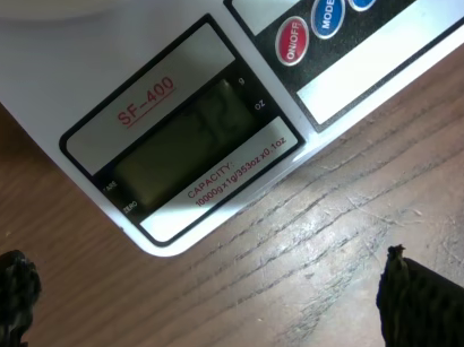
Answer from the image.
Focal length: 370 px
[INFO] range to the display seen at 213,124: 12.8 cm.
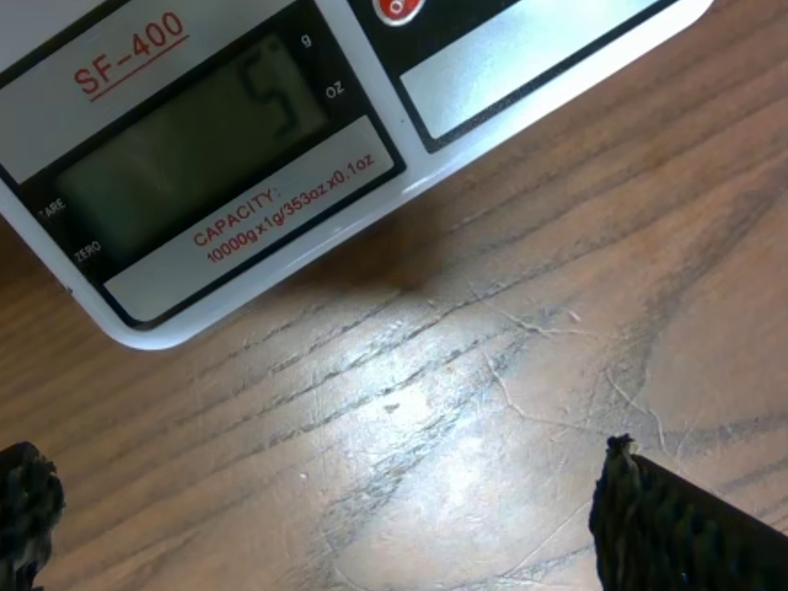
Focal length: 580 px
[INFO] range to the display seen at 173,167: 11.4 cm.
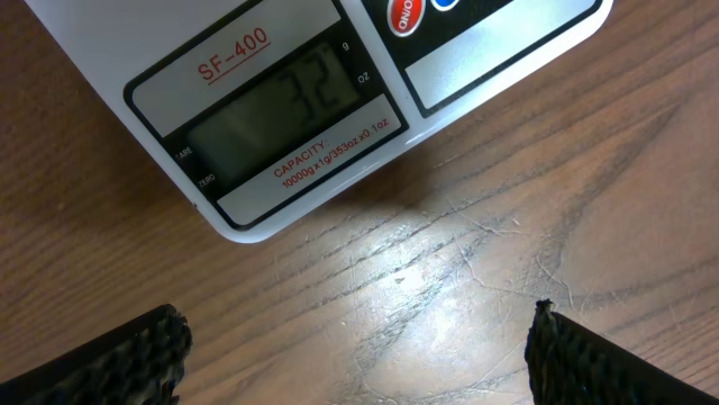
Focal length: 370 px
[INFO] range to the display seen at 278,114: 11.3 cm.
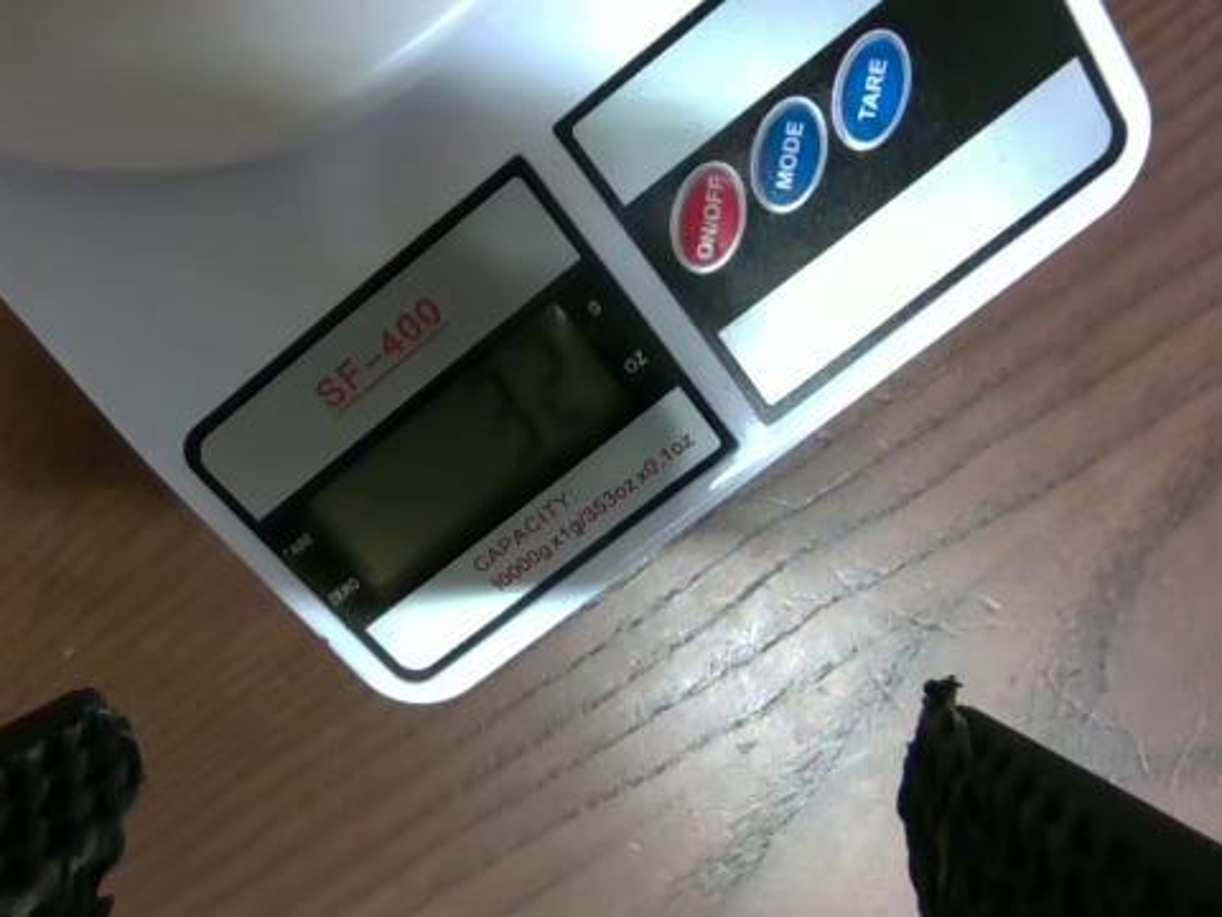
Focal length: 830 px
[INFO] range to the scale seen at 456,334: 12.4 cm.
